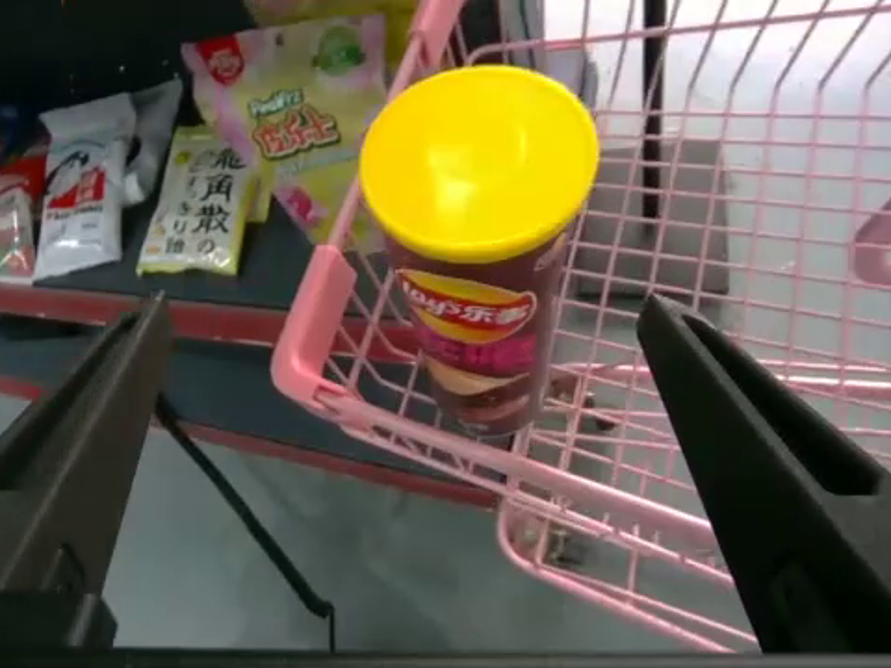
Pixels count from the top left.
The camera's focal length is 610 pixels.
Quick one: is the yellow lid located at (479, 147) under 100 millimetres wide?
Yes
